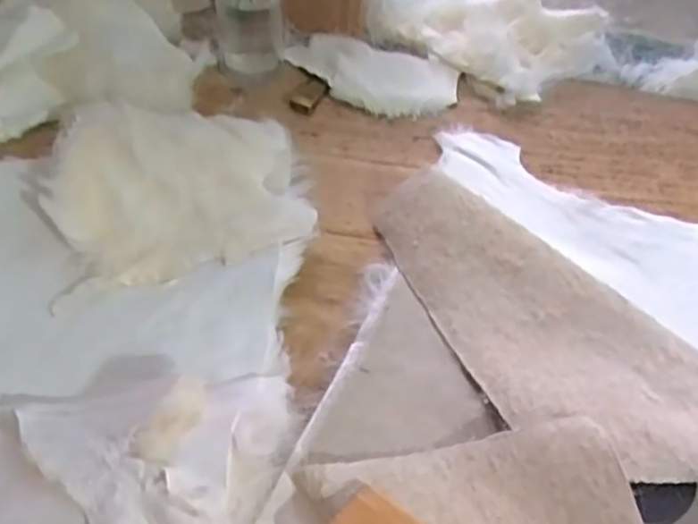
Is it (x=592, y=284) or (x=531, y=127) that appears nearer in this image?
(x=592, y=284)

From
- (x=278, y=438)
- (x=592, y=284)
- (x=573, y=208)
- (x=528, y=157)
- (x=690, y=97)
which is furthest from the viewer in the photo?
(x=690, y=97)

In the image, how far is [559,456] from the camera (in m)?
0.411

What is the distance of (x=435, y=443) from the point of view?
43.4 cm

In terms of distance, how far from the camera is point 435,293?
1.659ft

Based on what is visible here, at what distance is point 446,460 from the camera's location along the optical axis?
0.423 metres

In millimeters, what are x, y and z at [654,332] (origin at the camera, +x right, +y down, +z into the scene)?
(209, 48, 485)

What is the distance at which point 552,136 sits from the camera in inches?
26.40

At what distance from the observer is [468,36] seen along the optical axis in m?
0.706

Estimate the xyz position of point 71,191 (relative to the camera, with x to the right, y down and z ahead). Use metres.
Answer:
(-0.197, -0.050, 0.503)

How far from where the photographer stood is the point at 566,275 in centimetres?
50.5

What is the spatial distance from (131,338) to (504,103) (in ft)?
1.354

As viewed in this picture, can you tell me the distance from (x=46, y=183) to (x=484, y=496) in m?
0.364

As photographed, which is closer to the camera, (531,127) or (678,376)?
(678,376)

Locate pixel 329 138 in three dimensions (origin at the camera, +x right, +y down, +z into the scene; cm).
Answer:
(-1.8, -11.1, 63.4)

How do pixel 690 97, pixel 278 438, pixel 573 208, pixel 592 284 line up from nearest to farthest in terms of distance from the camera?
pixel 278 438 < pixel 592 284 < pixel 573 208 < pixel 690 97

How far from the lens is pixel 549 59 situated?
2.369ft

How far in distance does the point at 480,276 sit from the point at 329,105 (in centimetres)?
24.9

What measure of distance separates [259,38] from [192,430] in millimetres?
397

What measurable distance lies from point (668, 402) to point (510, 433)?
0.106 metres

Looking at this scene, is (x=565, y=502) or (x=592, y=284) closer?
(x=565, y=502)

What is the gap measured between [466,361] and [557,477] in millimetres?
95

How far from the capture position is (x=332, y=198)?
577 millimetres
